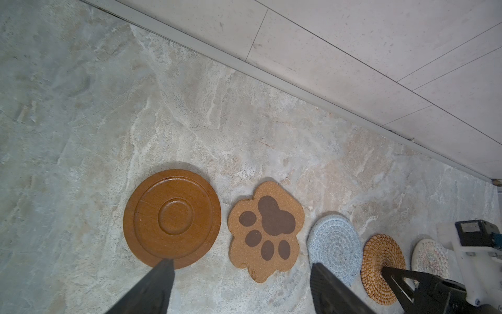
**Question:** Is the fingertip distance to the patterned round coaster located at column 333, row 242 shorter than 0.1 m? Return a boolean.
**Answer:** false

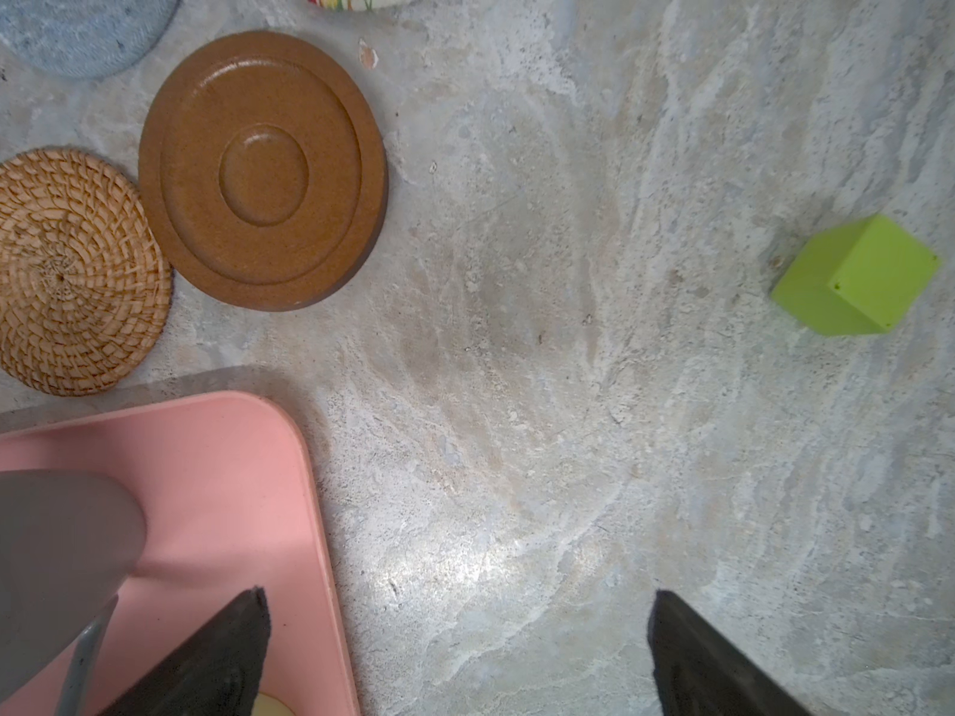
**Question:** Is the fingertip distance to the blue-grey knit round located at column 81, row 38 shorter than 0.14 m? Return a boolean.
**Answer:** false

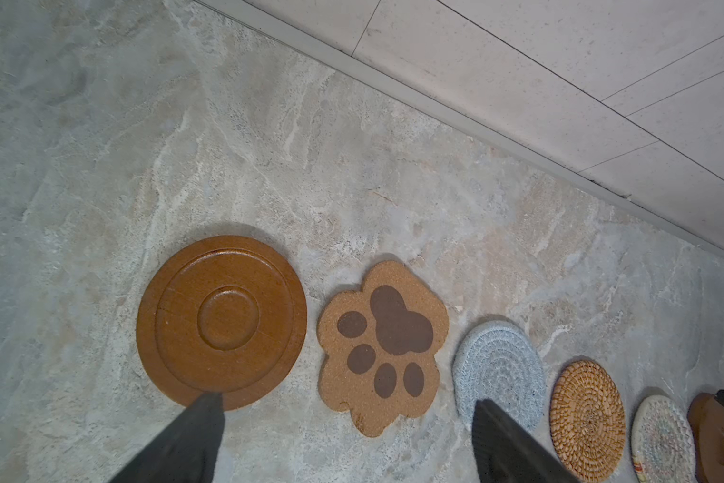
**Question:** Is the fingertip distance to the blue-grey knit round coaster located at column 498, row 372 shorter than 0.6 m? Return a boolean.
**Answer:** true

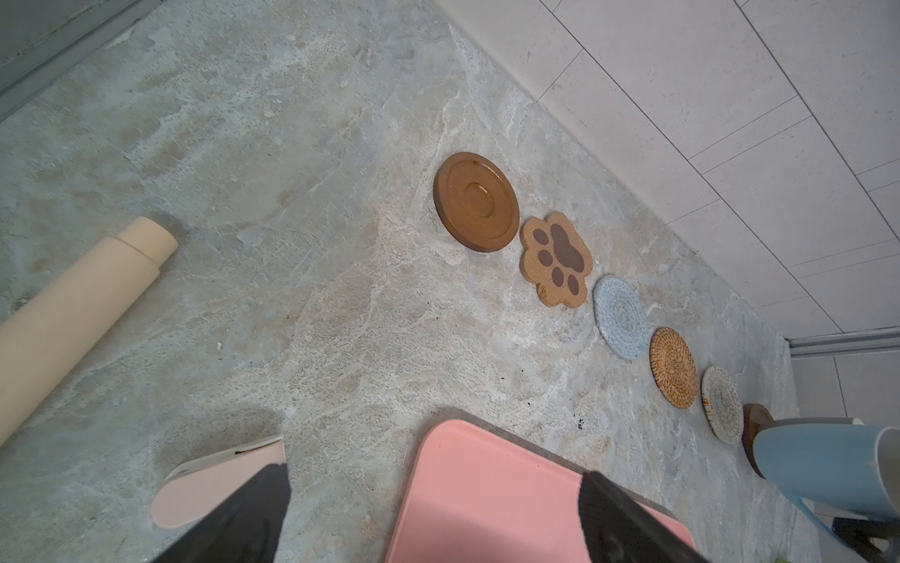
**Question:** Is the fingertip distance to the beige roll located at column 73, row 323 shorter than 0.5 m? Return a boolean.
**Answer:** true

